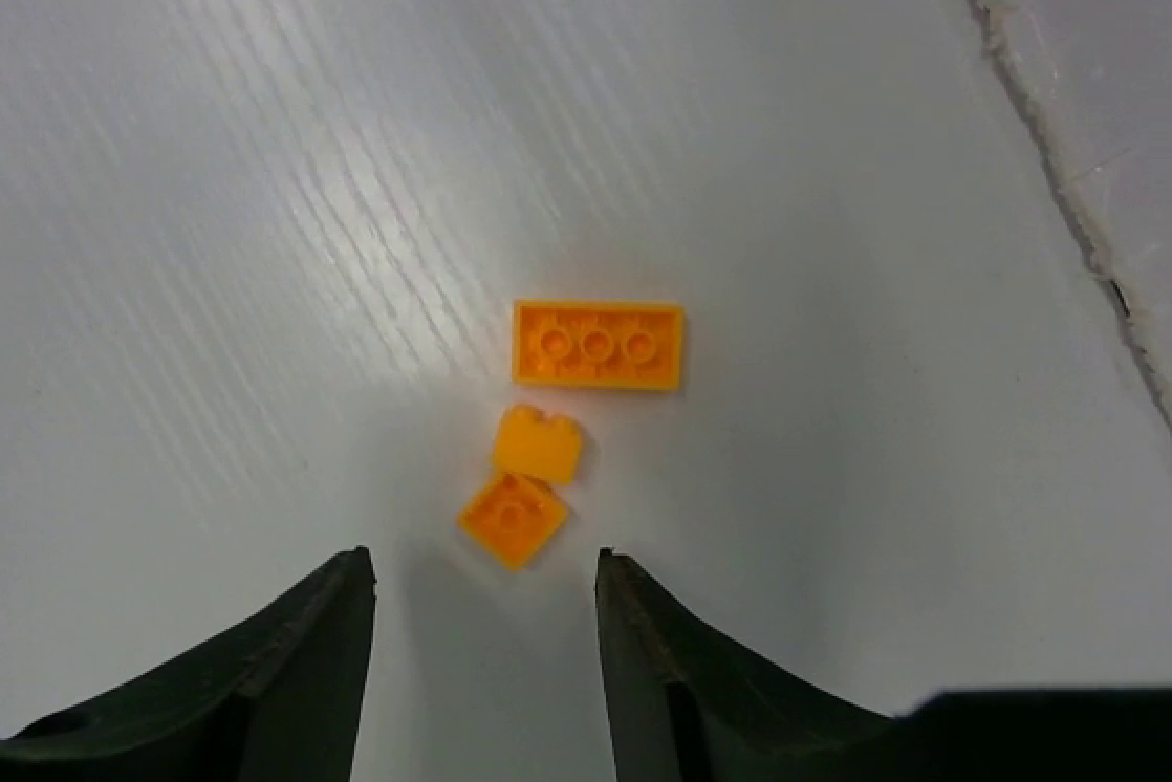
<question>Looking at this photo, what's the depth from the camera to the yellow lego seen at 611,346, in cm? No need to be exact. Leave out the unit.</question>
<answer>16</answer>
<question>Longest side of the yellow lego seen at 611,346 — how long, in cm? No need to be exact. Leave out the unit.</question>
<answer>3</answer>
